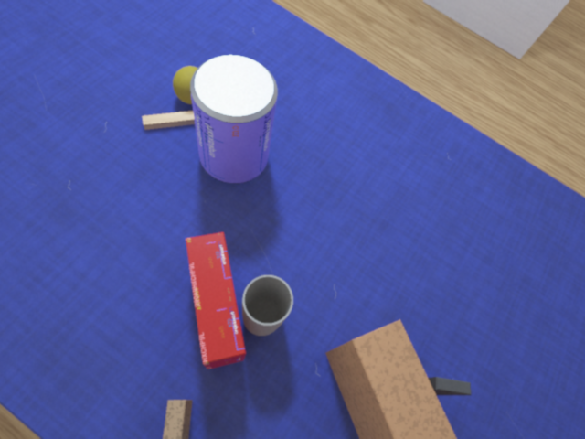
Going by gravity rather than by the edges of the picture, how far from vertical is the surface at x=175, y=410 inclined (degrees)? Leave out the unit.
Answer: 90
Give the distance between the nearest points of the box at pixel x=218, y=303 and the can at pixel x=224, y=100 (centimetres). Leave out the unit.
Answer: 7.9
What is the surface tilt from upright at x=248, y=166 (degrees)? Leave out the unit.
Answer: 0
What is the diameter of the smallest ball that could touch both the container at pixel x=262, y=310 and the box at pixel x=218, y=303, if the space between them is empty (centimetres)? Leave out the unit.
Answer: 0.4
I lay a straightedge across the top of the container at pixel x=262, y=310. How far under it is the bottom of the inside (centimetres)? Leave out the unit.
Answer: 6.5
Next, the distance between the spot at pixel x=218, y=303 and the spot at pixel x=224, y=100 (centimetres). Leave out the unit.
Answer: 16.5
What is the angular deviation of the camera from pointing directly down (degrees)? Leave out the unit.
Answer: 26
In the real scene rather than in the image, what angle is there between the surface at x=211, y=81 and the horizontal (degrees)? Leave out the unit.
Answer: 0
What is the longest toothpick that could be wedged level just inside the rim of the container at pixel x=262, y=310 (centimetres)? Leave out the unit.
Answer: 3.7
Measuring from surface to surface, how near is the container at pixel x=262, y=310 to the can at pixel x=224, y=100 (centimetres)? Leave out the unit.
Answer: 12.1
